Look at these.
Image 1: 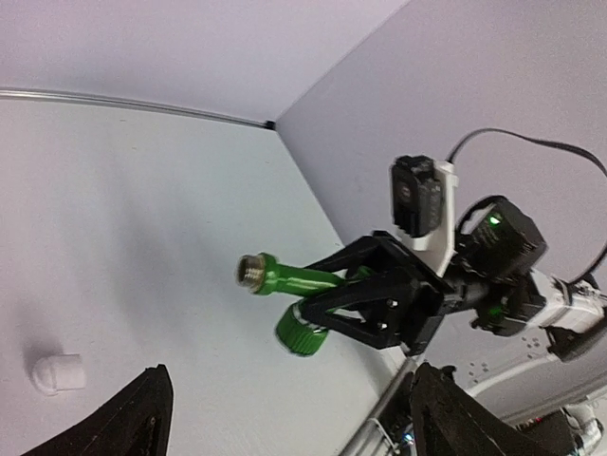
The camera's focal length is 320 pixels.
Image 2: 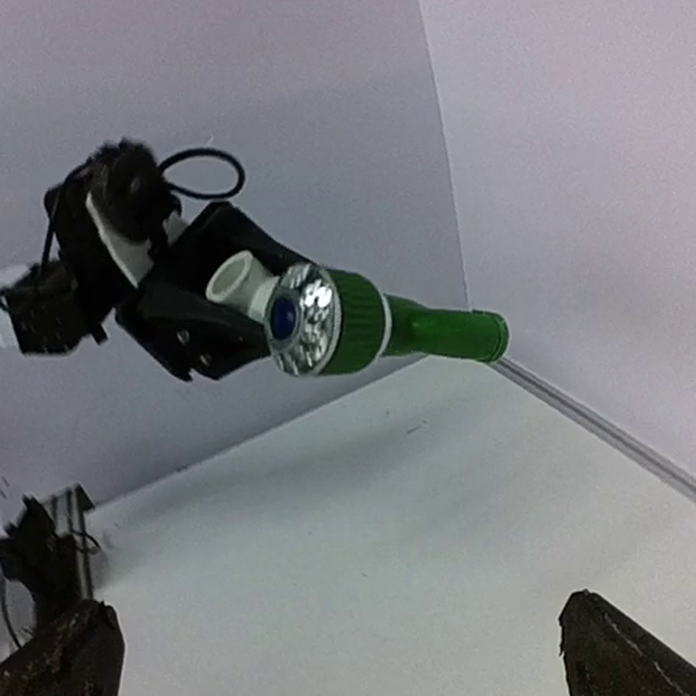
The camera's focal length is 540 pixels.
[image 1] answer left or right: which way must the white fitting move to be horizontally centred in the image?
Right
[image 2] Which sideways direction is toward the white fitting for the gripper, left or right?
Left
